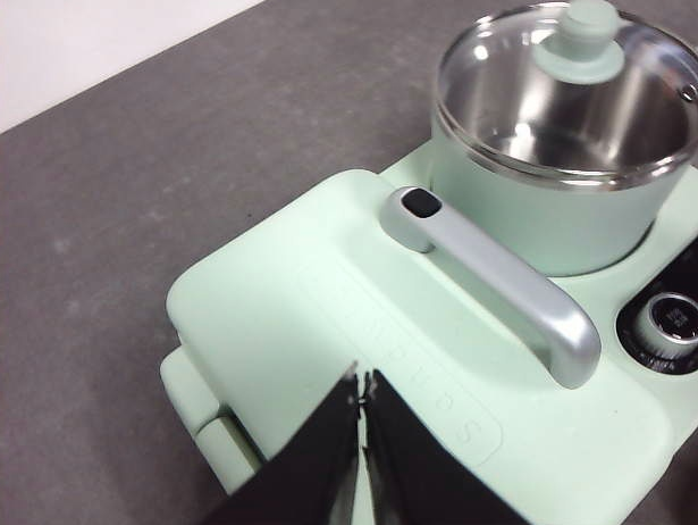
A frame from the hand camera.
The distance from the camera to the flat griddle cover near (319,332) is 11.3 inches.
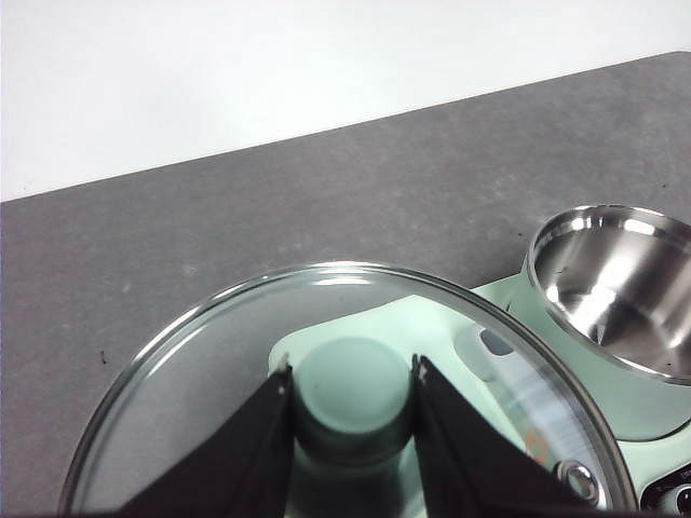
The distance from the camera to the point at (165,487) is 2.8 inches.
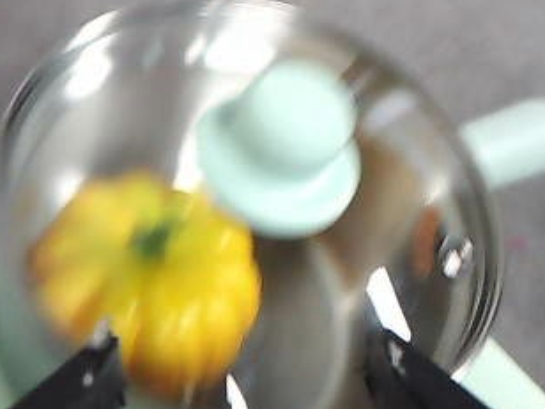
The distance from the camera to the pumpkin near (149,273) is 10.2 inches.
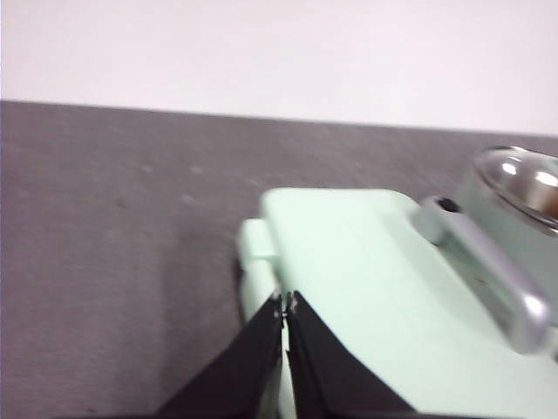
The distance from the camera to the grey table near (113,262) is 15.1 inches.
